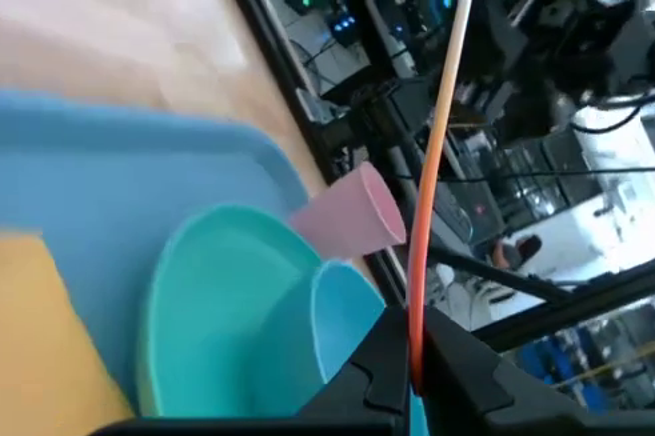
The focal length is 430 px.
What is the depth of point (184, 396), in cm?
23.1
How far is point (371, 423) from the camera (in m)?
0.036
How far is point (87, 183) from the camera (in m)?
0.241
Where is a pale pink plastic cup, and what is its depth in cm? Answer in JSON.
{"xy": [350, 222], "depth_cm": 37.5}
